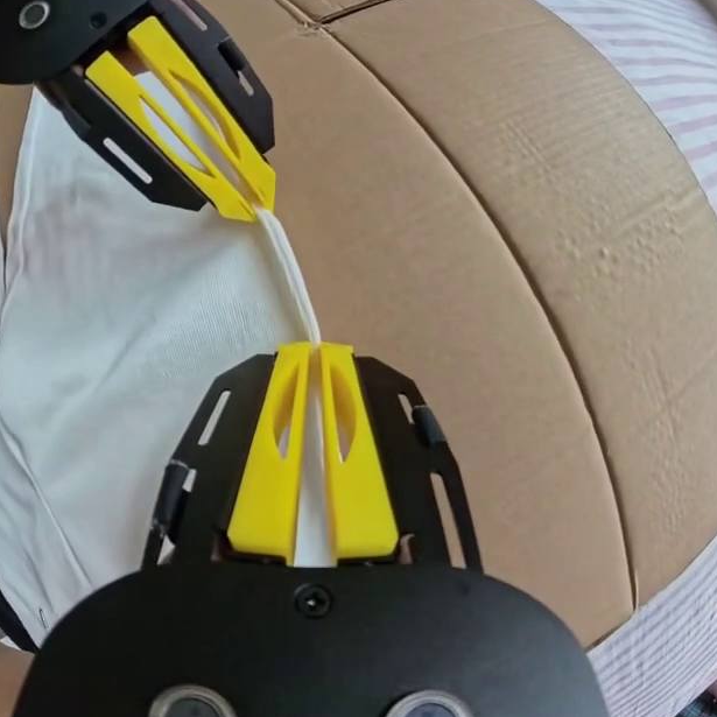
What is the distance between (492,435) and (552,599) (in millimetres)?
126

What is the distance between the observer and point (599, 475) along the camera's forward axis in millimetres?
160

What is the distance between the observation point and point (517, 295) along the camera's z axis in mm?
158

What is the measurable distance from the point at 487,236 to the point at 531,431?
10.2 centimetres

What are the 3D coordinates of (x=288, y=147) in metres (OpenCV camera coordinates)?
(-0.039, -0.128, 0.172)

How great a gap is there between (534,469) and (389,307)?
11.5 centimetres

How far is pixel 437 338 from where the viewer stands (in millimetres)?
165

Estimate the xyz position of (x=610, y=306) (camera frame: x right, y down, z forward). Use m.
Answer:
(0.146, -0.029, 0.160)

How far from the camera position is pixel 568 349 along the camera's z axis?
163 mm

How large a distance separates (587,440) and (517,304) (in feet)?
0.285

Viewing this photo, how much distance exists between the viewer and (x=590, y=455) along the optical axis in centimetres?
16.0

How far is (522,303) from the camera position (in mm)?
159

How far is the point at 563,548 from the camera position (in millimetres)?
160

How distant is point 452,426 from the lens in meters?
0.167

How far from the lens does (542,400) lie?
160 mm

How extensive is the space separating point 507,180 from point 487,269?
0.204 ft

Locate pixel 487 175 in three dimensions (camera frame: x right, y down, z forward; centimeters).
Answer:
(7.7, -10.3, 16.7)

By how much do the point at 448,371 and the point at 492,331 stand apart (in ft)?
0.098
